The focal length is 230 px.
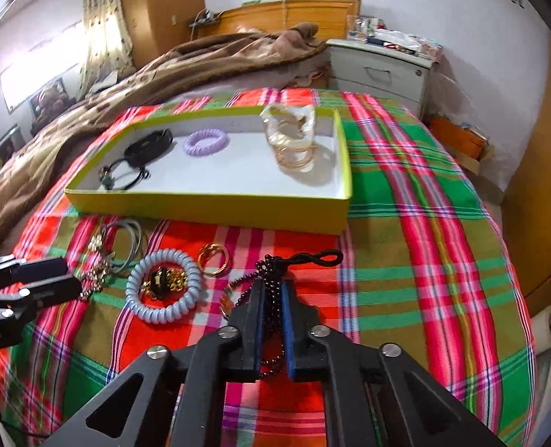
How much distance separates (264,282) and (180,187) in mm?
121

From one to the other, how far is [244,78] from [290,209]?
605 mm

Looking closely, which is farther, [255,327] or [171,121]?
[171,121]

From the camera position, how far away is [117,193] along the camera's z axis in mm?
148

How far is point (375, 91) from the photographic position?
69.0cm

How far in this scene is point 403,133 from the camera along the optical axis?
0.245 metres

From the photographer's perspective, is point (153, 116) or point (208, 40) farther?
point (208, 40)

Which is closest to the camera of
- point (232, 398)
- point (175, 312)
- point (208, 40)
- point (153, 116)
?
point (232, 398)

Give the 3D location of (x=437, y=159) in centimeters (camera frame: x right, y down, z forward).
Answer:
(18.6, -7.5, 20.8)

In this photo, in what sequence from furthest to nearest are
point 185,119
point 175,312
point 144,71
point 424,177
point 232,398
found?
point 144,71, point 185,119, point 424,177, point 175,312, point 232,398

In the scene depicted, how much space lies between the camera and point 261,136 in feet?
0.794

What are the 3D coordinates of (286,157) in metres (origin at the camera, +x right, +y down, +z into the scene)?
(0.009, -0.053, 0.179)

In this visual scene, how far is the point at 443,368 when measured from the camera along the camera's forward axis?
0.275 feet

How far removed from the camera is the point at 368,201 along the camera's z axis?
17.0cm

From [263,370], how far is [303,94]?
0.374 metres

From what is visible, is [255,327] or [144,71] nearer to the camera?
[255,327]

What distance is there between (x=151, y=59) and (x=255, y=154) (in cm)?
214.4

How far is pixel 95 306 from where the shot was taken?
12.0cm

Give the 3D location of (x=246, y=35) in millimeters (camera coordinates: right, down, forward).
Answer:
(-163, -1116, 1010)

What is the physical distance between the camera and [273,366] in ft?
0.327

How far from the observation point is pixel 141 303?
0.386ft

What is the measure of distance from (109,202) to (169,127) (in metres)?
0.147

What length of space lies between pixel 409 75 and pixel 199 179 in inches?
31.24
